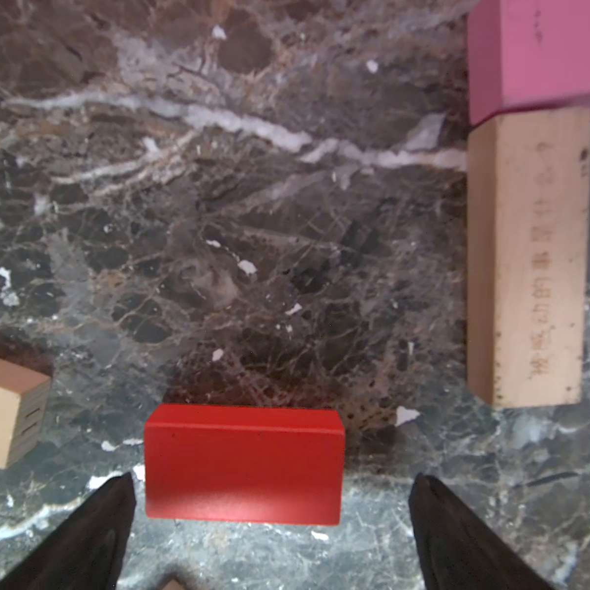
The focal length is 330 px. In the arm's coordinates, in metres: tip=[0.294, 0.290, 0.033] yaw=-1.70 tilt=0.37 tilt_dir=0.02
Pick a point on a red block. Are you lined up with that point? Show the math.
Red block: at (243, 465)
Spot straight below the gripper: (271, 491)
Gap right in the image: about -0.008 m
Gap up in the image: about 0.007 m
Image right, in the arm's axes = (cos(yaw), sin(yaw)) = (cos(-1.70), sin(-1.70)) = (-0.129, -0.992)
Image up, in the arm's axes = (-sin(yaw), cos(yaw)) = (0.992, -0.129)
Move = gap right * image right + gap up * image up = -0.008 * (-0.129, -0.992) + 0.007 * (0.992, -0.129) = (0.008, 0.007) m
New position = tip + move = (0.294, 0.290) + (0.008, 0.007) = (0.302, 0.297) m
Length of the move = sqrt(0.008^2 + 0.007^2) = 0.011 m
Lined up (within 0.02 m)? 0.011 < 0.02, so yes
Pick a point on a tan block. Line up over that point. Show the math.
Tan block: at (527, 256)
Spot straight below the gripper: (271, 491)
Gap right in the image: about 0.069 m
Gap up in the image: about 0.063 m
Image right, in the arm's axes = (cos(yaw), sin(yaw)) = (cos(-1.70), sin(-1.70)) = (-0.129, -0.992)
Image up, in the arm's axes = (-sin(yaw), cos(yaw)) = (0.992, -0.129)
Move = gap right * image right + gap up * image up = 0.069 * (-0.129, -0.992) + 0.063 * (0.992, -0.129) = (0.054, -0.077) m
New position = tip + move = (0.294, 0.290) + (0.054, -0.077) = (0.348, 0.213) m
Length of the move = sqrt(0.054^2 + (-0.077)^2) = 0.094 m
Lined up before moving (within 0.02 m)? 0.094 >= 0.02, so no
